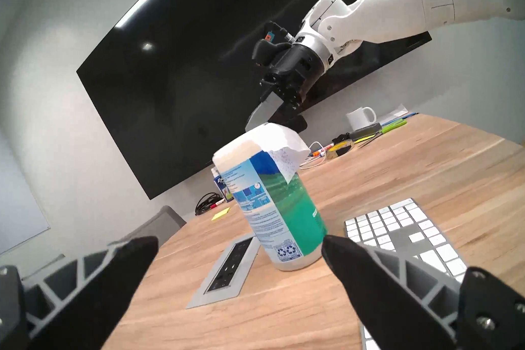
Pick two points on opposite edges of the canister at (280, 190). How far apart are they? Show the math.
Real size ≈ 21.3 cm
Opposite edges: (246, 131), (319, 257)
Size in pixels = sqrt((319 - 246)^2 + (257 - 131)^2) = 146 px
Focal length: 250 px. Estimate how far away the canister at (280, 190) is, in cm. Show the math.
Depth = focal length * real size / size in pixels = 250 * 21.3 / 146 = 36.5 cm
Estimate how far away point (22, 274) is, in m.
1.77
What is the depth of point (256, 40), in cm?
105.5
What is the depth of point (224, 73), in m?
1.14
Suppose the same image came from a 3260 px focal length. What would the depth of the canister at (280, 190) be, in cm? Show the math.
Depth = focal length * real size / size in pixels = 3260 * 21.3 / 146 = 475.6 cm
